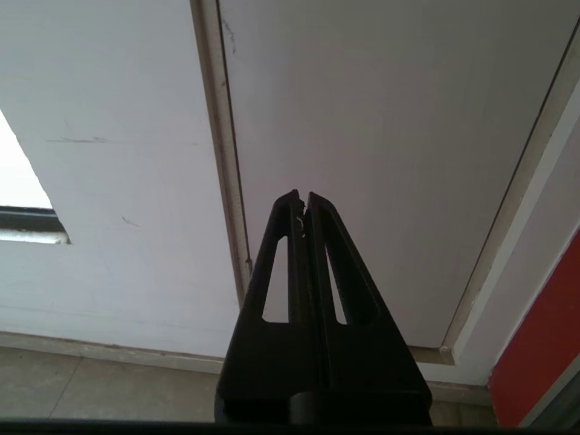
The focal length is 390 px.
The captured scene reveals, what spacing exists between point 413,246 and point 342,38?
0.445 m

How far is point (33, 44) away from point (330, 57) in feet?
1.554

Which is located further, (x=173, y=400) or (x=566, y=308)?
(x=173, y=400)

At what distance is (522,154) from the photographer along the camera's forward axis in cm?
68.9

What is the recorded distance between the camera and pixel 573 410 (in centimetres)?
77.9

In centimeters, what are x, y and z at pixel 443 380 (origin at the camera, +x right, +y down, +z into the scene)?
(41.9, 44.9, 110.9)

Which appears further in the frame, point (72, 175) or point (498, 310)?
point (498, 310)

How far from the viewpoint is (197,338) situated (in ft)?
3.686

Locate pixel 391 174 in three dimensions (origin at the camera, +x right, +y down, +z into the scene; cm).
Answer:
(18.3, -7.7, 73.7)

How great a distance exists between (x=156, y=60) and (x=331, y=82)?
0.279 meters

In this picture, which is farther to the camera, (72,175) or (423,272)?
(423,272)

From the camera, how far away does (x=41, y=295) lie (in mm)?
1075

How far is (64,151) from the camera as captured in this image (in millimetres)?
746

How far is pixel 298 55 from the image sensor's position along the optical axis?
61.8cm

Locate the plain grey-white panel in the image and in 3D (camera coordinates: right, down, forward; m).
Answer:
(394, 139), at (0.177, -0.134, 0.692)

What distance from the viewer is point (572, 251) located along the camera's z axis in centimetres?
73.3

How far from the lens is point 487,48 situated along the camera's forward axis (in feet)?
1.928

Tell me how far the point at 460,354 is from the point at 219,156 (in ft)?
2.564
